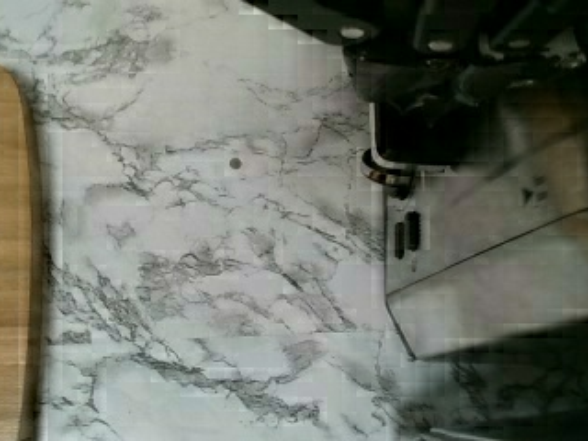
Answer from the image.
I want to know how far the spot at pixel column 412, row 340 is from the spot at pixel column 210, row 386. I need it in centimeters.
Approx. 9.2 centimetres.
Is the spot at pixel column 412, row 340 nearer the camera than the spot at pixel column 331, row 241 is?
Yes.
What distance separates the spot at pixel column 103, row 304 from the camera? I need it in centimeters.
Approx. 26.1 centimetres.
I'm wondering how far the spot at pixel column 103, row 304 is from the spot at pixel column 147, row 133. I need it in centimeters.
Approx. 8.7 centimetres.
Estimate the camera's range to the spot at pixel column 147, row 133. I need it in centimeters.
Approx. 28.7 centimetres.
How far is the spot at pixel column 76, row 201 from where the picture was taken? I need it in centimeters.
Approx. 27.2 centimetres.
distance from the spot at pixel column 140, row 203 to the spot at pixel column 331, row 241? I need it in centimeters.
Approx. 9.5 centimetres.
